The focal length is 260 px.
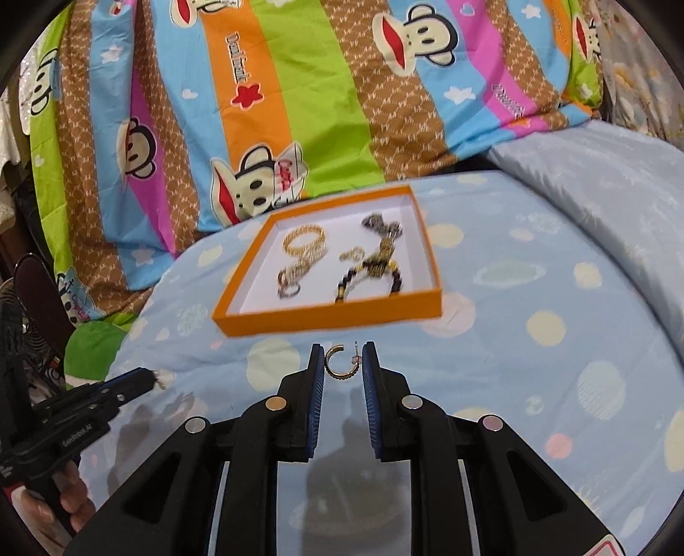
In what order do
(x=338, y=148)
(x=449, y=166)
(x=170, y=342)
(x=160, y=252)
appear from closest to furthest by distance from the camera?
(x=170, y=342) < (x=449, y=166) < (x=338, y=148) < (x=160, y=252)

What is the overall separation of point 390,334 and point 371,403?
0.117 metres

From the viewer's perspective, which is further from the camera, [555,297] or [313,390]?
[555,297]

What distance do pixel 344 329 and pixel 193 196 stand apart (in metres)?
0.512

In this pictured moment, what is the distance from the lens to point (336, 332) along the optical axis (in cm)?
21.5

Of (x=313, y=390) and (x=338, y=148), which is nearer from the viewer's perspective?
(x=313, y=390)

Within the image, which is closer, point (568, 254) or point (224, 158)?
point (568, 254)

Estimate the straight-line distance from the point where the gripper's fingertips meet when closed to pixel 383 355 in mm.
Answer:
68

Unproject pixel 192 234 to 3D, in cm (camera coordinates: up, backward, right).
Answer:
(11.8, -50.5, -33.1)

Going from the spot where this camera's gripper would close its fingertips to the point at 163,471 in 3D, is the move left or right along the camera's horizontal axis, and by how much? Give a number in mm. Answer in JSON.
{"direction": "left", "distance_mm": 49}

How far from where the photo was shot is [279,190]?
1.600 ft

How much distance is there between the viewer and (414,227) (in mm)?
300

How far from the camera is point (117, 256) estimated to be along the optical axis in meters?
0.460

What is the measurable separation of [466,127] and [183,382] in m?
0.581

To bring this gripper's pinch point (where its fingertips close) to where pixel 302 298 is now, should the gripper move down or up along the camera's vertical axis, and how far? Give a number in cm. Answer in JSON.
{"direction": "up", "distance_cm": 2.6}

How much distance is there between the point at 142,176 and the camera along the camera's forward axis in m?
0.491

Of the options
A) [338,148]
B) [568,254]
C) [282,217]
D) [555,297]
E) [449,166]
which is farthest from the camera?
[338,148]

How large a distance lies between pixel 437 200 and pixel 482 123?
0.787ft

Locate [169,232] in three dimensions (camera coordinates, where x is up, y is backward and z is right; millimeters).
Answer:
(136, -533, -424)

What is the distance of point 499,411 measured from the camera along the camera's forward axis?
0.132 m

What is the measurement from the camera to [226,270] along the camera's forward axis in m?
0.353

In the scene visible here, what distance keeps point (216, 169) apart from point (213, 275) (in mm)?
244

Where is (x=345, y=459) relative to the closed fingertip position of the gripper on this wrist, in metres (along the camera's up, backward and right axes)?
(-0.071, -0.011, 0.000)

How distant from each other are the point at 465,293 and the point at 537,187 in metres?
0.236

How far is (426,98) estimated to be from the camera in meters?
0.398

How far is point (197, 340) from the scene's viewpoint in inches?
10.33

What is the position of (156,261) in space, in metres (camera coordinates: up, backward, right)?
(0.068, -0.542, -0.469)
